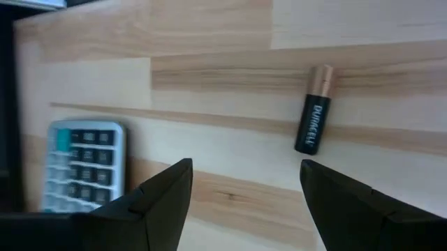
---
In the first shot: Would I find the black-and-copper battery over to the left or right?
Right.
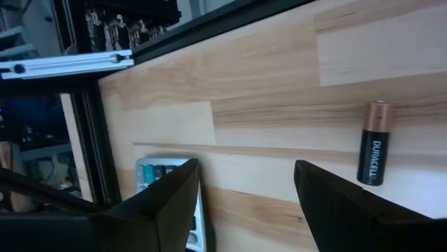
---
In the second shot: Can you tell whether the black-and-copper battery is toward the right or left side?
Right.
